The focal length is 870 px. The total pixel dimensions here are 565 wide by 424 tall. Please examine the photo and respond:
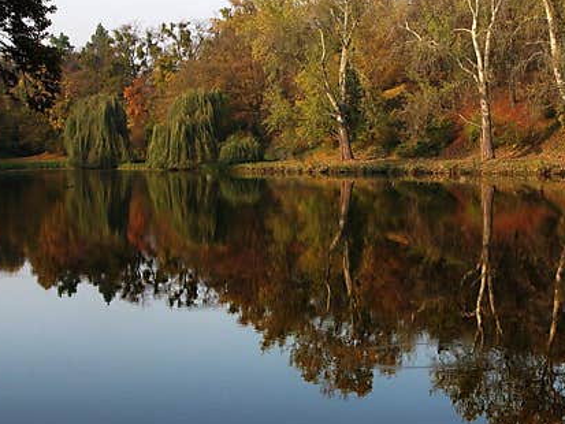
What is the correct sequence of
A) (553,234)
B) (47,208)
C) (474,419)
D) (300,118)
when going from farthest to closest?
1. (300,118)
2. (47,208)
3. (553,234)
4. (474,419)

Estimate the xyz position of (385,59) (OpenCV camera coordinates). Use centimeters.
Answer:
(636, -944, 5369)

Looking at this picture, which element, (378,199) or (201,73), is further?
(201,73)

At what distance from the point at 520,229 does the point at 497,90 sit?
36.2 meters

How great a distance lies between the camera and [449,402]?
802 cm

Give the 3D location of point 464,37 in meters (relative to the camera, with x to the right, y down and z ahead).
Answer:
(9.39, -9.00, 44.47)

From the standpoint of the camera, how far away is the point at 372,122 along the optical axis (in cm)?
5154

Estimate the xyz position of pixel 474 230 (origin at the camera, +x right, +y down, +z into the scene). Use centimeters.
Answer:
(462, 44, 2081)

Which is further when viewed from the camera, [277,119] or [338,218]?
[277,119]

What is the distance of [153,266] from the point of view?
17.7m

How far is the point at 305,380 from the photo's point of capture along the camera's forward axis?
9.06 meters

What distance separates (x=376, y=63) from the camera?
180 feet

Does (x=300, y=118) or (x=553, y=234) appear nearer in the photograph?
(x=553, y=234)

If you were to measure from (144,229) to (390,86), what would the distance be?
38620 mm

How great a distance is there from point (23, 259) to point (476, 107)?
40.5 meters

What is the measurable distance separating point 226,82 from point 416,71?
1875 centimetres

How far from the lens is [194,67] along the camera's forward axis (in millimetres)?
63985

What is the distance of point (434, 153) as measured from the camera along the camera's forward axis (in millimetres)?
52310

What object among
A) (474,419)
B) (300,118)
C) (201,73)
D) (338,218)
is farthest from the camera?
(201,73)

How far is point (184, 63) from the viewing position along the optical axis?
6879 centimetres

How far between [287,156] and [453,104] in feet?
37.0

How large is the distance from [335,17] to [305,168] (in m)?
8.72

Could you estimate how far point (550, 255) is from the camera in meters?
16.5
